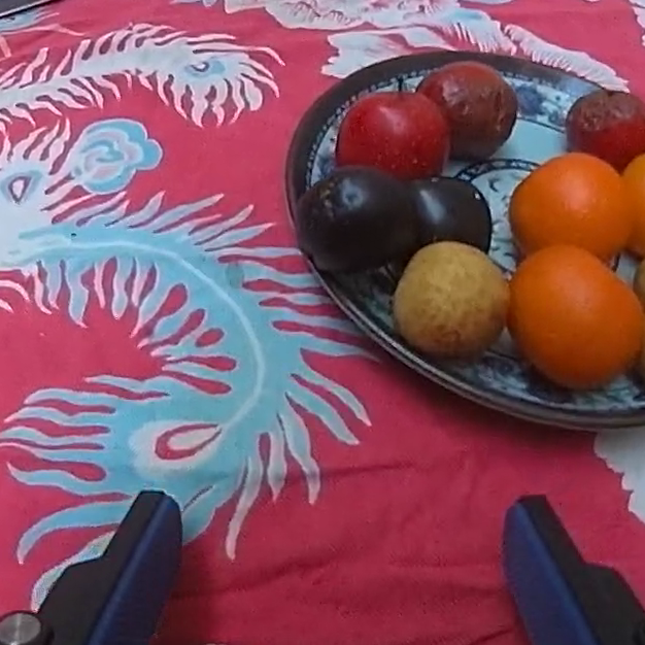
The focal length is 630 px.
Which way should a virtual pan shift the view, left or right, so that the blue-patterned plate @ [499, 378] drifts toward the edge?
Left.

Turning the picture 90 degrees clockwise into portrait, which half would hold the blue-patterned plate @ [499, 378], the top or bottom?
Bottom.

